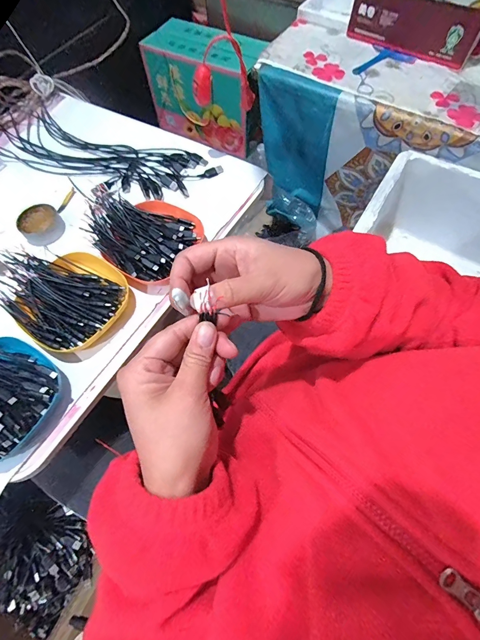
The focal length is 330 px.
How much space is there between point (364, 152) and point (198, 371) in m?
0.69

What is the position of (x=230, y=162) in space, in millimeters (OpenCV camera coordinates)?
(-17, -279, 581)

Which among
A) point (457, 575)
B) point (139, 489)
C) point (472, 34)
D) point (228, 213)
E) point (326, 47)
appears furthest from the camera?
point (326, 47)

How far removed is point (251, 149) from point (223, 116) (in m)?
0.13

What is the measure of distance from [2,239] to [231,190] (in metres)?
0.38

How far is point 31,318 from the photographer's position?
1.428 feet

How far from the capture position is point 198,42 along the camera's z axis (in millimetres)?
857

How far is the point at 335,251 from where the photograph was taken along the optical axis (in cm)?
28.1

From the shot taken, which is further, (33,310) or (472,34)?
(472,34)

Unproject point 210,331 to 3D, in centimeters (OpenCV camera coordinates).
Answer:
(-2.2, 0.8, 24.1)

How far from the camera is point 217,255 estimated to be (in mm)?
263

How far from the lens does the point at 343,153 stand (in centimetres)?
73.5

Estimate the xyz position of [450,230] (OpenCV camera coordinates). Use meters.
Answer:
(0.465, -0.197, 0.723)

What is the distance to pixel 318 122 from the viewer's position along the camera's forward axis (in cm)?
71.5

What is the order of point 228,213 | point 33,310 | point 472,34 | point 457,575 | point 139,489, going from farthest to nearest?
point 472,34, point 228,213, point 33,310, point 139,489, point 457,575

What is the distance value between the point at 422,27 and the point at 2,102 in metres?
0.84

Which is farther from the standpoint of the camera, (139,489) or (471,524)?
(139,489)

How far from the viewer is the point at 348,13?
69.4cm

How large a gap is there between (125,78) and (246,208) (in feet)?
2.37

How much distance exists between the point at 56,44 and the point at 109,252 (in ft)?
2.30

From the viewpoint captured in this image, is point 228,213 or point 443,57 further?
point 443,57

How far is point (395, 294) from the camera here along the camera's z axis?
0.27 m

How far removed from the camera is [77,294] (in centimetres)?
44.0
